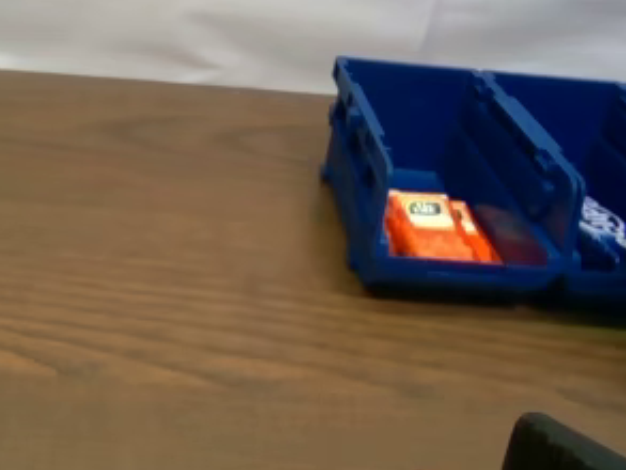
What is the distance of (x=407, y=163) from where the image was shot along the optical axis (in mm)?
528

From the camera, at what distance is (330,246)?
0.437 metres

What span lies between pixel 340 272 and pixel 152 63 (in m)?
0.283

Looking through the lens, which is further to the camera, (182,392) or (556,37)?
(556,37)

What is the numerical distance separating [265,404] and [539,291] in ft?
0.560

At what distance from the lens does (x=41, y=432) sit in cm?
28.1

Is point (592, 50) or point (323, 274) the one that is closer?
point (323, 274)

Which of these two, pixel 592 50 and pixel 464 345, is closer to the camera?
pixel 464 345

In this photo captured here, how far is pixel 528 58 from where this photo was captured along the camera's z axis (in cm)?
63.5

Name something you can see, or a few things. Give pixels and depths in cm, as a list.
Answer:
- tray (355, 197): 41.9 cm
- blue-and-white pack (616, 225): 46.9 cm
- orange boxes (441, 229): 41.6 cm

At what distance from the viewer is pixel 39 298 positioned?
0.347 m

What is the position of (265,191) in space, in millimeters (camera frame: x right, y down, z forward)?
(-33, -30, 476)

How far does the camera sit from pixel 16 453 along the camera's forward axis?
0.888 ft

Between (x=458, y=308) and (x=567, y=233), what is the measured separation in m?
0.068

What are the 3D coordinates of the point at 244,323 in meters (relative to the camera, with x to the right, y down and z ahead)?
(-0.037, 0.046, 0.366)

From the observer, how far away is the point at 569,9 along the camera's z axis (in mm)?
616

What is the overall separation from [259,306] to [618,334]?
195mm

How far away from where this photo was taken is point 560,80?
1.662 feet
